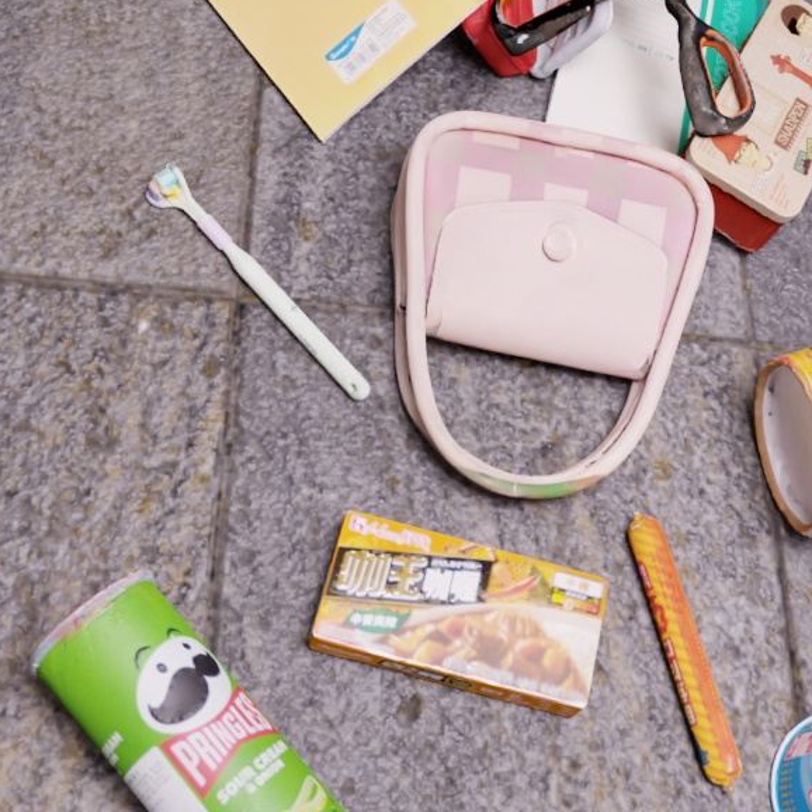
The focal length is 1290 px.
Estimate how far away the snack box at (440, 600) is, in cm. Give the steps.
Opposite edges: (326, 577), (597, 651)
True size ≈ 15.4 cm
Size in pixels = √((597 − 326)² + (651 − 577)²) = 281 px
Distance from the camera = focal length × true size / size in pixels = 1290 × 15.4 / 281 = 70.7 cm
